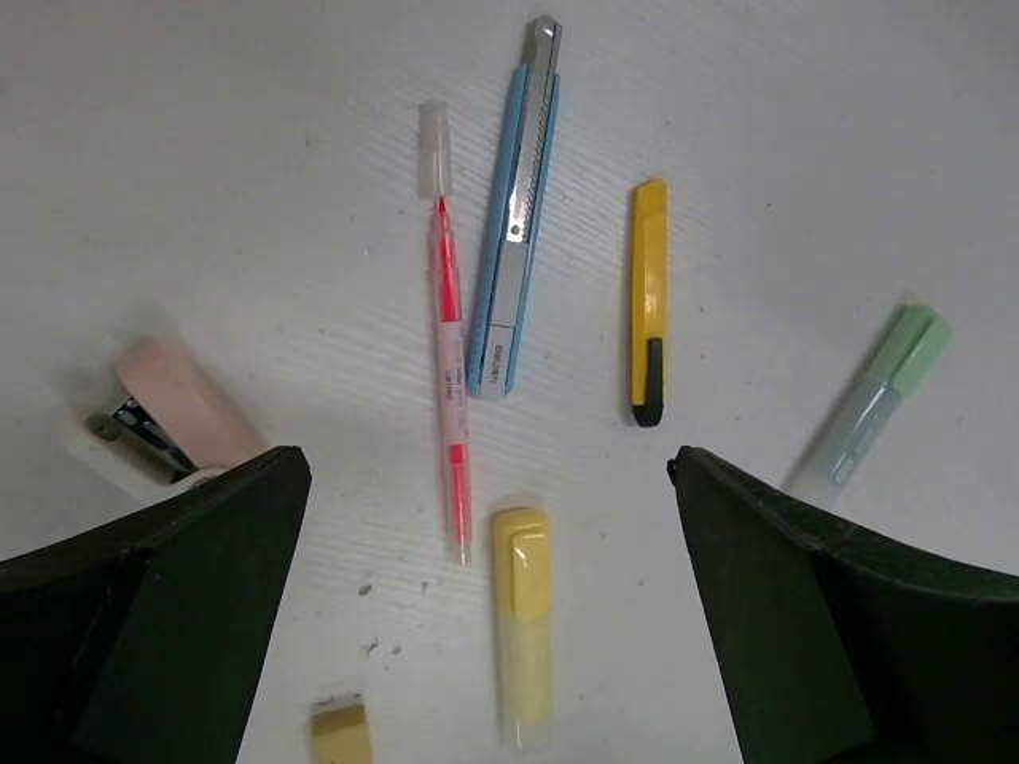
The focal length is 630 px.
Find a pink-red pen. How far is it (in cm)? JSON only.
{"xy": [452, 365], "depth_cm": 23.8}
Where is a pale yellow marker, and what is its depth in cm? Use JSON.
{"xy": [523, 621], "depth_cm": 26.8}
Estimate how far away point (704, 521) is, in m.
0.130
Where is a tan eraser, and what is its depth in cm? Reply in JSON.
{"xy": [343, 736], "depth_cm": 25.4}
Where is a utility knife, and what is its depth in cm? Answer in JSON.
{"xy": [518, 241], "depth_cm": 23.5}
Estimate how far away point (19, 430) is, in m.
0.205
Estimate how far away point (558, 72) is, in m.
0.233
